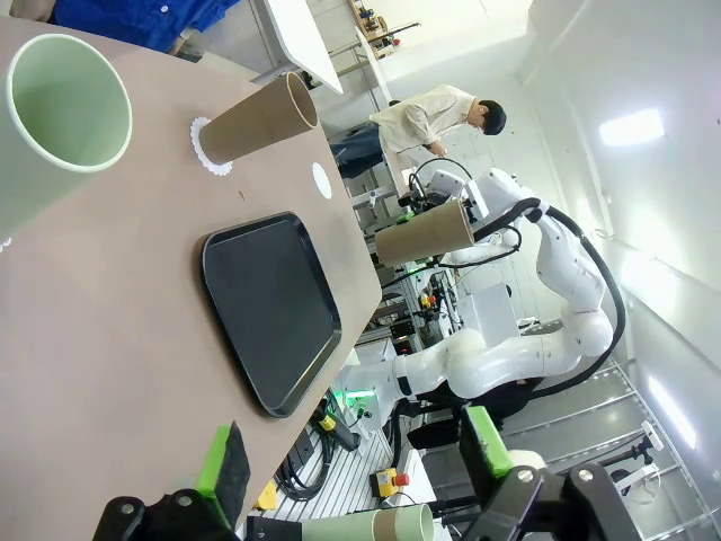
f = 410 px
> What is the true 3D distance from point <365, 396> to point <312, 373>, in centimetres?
44.1 cm
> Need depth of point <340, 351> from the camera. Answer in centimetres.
78.6 cm
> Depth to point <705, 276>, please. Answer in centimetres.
226.0 cm
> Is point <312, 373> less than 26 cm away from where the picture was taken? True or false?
false
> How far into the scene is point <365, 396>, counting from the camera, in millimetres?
1035 mm
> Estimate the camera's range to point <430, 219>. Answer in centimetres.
67.9 cm
